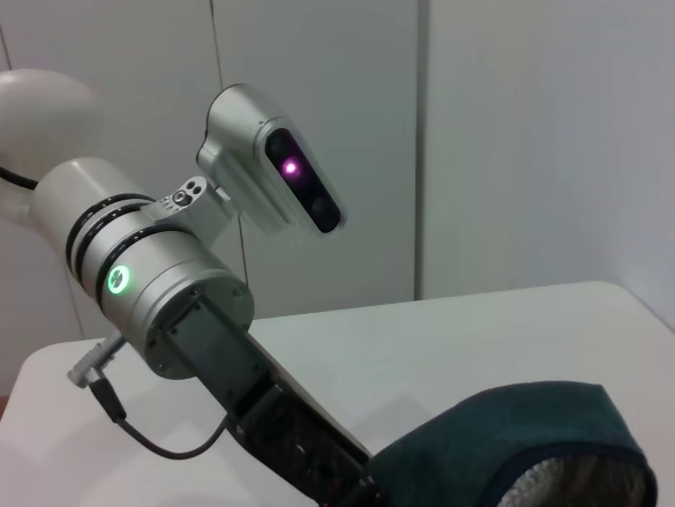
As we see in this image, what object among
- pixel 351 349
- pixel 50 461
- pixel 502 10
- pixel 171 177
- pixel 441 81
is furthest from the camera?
pixel 171 177

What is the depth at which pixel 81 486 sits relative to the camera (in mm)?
520

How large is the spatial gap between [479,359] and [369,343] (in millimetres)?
104

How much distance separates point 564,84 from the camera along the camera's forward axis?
0.774 m

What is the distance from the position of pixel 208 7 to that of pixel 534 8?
0.686 metres

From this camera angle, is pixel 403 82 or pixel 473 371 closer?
pixel 473 371

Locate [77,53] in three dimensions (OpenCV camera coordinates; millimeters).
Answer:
(-488, -376, 1342)

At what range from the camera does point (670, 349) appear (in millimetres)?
617

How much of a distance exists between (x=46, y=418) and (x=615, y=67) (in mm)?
600

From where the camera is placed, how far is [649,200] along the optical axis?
643 millimetres

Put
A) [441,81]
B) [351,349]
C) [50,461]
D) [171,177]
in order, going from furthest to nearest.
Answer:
[171,177], [441,81], [351,349], [50,461]

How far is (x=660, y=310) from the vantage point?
0.652 metres

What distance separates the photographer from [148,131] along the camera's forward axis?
4.627 ft

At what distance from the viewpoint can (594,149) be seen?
72.6 centimetres

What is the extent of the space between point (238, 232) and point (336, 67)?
1.341 ft

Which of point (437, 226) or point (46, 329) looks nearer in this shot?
point (437, 226)

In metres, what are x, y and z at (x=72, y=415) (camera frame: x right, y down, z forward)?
(-0.220, 0.134, 0.589)

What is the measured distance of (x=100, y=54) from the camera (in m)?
1.343

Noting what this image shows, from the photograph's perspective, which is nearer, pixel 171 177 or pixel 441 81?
pixel 441 81

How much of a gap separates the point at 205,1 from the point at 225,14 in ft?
0.131

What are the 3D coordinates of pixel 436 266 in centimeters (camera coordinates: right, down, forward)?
(19.9, 2.5, 139.5)

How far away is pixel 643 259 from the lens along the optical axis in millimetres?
665

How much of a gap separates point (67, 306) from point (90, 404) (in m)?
1.070
